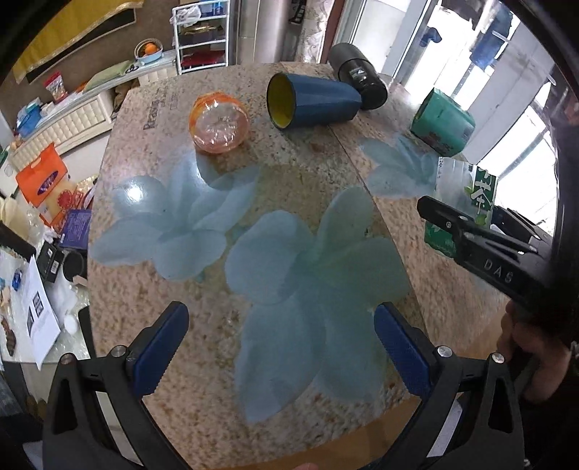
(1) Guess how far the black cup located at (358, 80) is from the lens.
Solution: 27.1 cm
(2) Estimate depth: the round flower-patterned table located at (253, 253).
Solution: 19.5 cm
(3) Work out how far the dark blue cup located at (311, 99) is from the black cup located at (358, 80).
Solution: 14.1 cm
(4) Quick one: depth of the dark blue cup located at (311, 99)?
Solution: 21.5 cm
